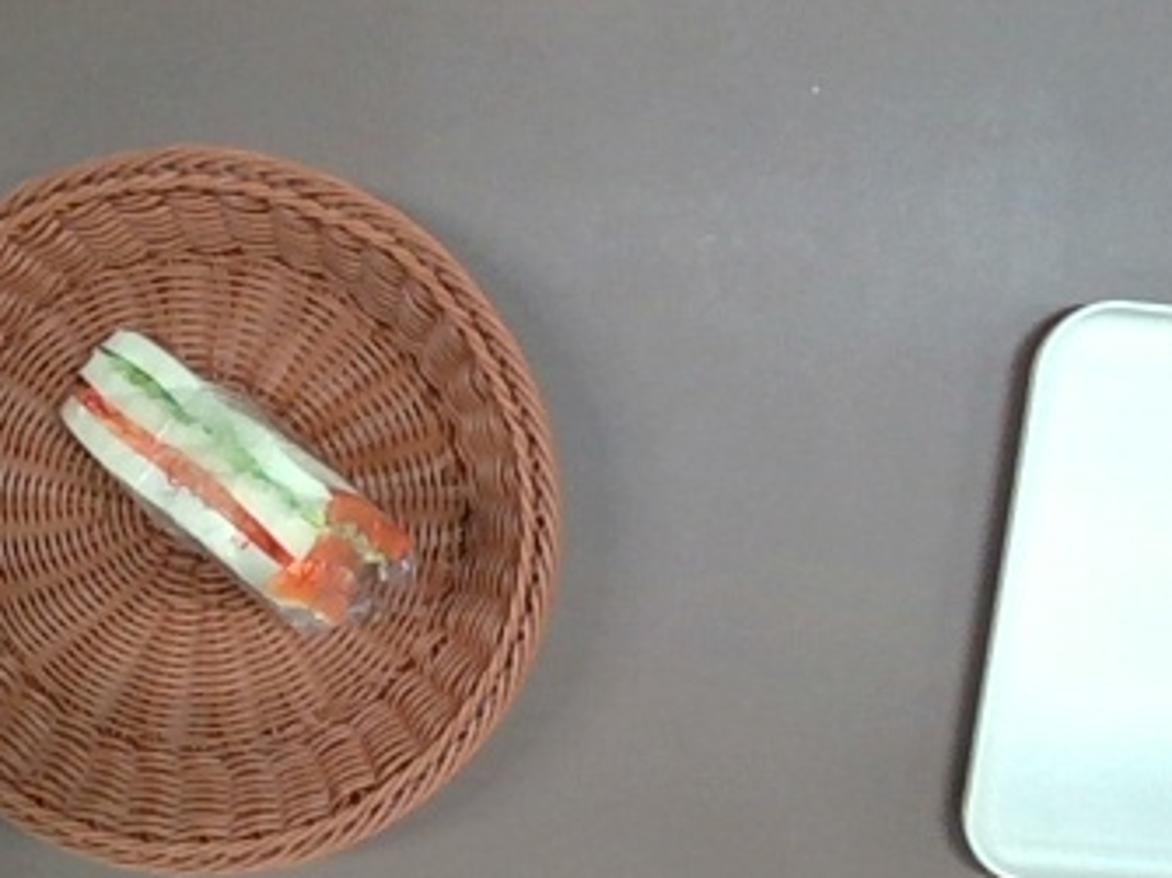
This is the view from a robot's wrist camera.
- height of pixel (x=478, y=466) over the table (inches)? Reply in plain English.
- Its height is 1.0 in.
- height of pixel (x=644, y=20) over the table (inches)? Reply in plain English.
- It's 0.0 in up.
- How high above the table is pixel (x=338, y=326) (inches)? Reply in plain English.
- Its height is 0.6 in.
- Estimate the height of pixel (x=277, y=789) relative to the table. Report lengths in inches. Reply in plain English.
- It's 1.2 in up.
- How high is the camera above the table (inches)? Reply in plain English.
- The camera is at 23.5 in.
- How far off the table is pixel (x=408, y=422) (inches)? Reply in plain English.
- It's 0.6 in up.
